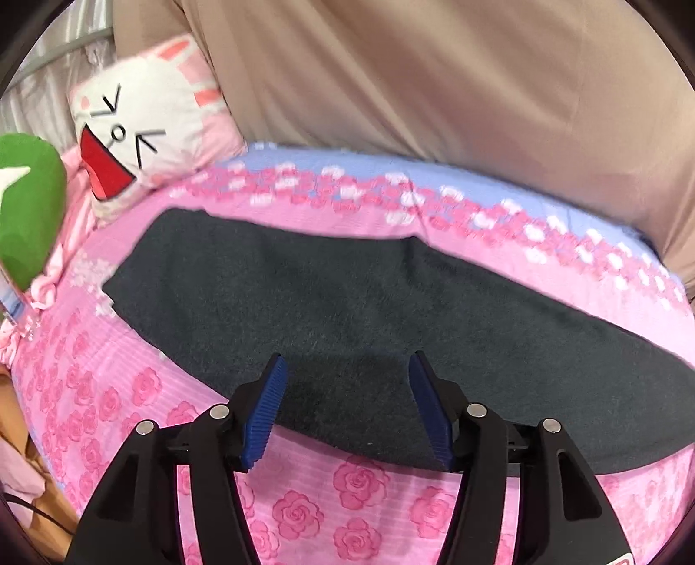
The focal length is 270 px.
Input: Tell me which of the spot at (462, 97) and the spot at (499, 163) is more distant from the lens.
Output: The spot at (499, 163) is more distant.
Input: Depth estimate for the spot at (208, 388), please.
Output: Approximately 7.4in.
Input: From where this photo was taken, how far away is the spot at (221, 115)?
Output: I'd say 17.1in.
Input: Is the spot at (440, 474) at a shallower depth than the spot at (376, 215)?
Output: yes
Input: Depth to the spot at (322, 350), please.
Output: The spot at (322, 350) sits about 8.1in away.
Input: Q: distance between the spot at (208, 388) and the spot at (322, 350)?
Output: ~3.9in
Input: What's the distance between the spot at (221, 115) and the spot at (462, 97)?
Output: It comes to 18.2in.
